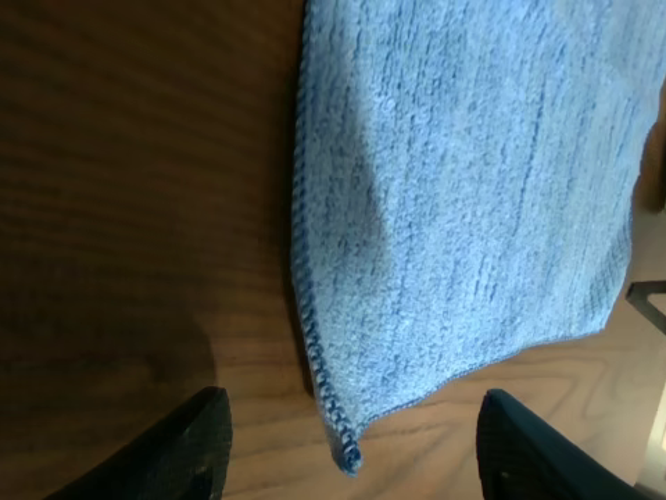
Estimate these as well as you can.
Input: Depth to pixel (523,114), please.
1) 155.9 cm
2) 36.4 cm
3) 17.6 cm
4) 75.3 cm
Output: 3
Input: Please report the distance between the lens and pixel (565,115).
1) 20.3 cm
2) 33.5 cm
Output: 1
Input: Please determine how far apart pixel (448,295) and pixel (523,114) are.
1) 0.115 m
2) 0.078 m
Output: 2
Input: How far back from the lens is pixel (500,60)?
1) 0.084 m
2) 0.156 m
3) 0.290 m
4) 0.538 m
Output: 2
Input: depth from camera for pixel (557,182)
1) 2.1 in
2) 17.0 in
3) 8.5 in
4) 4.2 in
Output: 3
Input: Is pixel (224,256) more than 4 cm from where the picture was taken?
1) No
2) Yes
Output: 2
